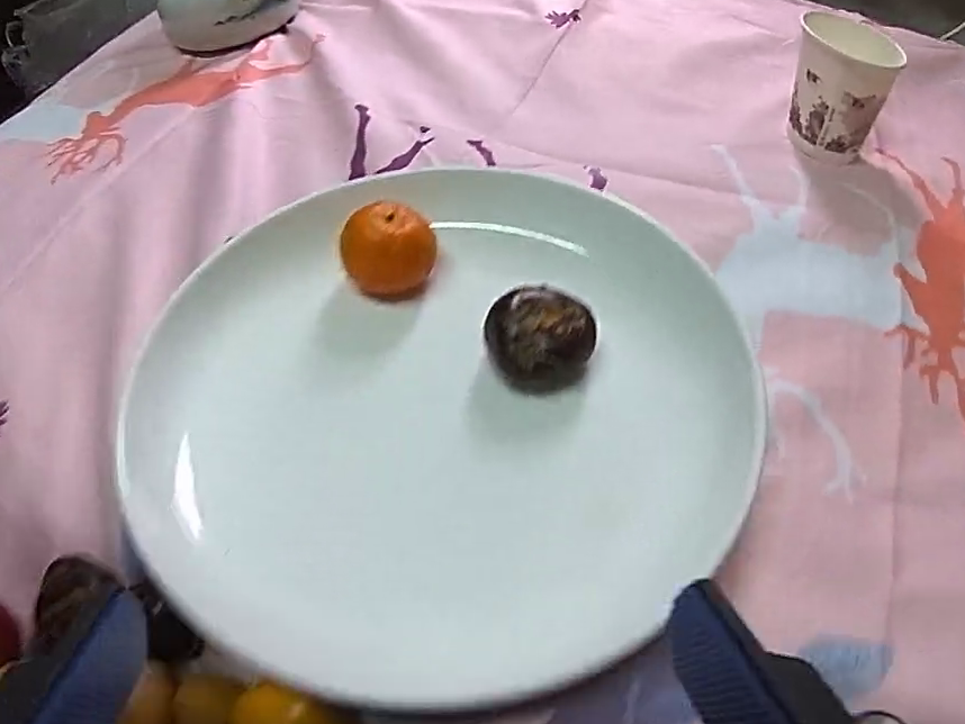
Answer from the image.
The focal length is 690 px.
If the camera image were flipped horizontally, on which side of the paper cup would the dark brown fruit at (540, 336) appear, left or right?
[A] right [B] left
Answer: A
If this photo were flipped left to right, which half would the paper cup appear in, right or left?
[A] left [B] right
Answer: A
